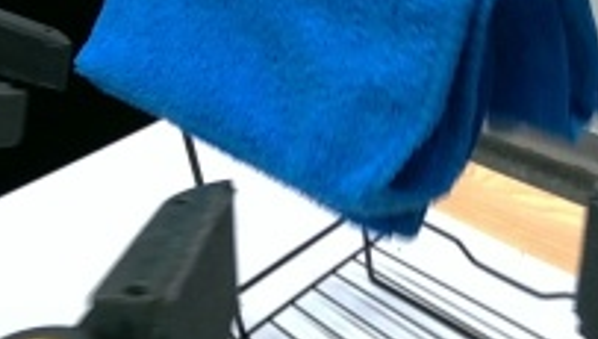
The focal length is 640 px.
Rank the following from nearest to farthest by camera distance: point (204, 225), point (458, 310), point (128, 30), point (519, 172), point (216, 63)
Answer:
point (204, 225) → point (216, 63) → point (128, 30) → point (458, 310) → point (519, 172)

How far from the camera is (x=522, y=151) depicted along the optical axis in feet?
5.31

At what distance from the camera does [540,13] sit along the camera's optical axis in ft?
0.48

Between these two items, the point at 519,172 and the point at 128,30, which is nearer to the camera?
the point at 128,30

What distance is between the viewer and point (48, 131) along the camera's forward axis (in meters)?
1.57

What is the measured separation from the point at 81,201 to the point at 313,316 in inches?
10.66

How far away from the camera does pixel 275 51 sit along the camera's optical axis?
17.1cm

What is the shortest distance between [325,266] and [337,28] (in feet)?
1.07

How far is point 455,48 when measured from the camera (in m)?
0.14

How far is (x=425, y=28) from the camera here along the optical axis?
0.459 ft

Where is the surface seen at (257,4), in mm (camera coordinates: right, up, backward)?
(-11, 44, -175)

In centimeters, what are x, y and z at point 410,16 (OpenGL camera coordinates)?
(2.5, 3.4, -14.2)

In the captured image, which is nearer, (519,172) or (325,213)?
(325,213)

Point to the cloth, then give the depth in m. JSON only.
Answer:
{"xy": [349, 36], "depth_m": 0.154}

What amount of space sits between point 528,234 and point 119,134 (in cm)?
138.0

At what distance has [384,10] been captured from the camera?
147 millimetres

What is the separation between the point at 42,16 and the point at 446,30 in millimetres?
1461

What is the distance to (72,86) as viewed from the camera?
5.122ft
